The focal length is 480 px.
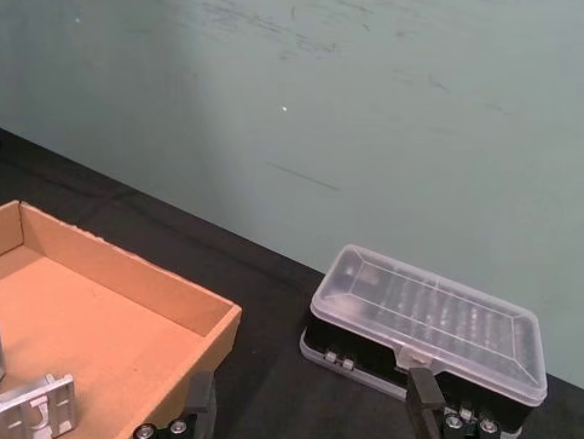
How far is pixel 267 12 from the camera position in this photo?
63.8 cm

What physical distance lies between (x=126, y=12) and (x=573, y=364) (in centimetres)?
83.4

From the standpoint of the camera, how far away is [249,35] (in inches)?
26.09

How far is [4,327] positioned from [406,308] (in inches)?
10.74

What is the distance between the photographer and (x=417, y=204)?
2.157ft

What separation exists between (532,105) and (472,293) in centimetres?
29.2

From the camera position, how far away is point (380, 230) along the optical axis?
0.698 metres

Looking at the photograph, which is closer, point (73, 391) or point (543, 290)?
point (73, 391)

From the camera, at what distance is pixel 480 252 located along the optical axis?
0.646 m

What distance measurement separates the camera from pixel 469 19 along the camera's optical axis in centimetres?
54.1

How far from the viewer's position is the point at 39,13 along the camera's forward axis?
0.817 m

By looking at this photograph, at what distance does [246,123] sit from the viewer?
0.723 metres

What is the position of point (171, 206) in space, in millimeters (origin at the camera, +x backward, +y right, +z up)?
(-471, -120, 13)

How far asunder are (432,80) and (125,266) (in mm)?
431

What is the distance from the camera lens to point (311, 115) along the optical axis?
26.41 inches

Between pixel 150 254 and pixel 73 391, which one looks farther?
pixel 150 254

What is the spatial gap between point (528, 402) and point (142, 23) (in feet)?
2.341

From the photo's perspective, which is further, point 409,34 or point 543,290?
point 543,290

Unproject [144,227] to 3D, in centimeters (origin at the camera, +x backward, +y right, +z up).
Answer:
(-43.4, -13.6, -0.8)

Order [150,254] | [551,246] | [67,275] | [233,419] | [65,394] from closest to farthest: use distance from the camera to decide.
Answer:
[65,394]
[233,419]
[67,275]
[150,254]
[551,246]

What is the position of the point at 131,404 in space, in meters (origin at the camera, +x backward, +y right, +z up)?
(-0.279, -0.096, -0.110)

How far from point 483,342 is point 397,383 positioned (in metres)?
0.063

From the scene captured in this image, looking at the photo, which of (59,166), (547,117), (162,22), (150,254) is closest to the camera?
(150,254)
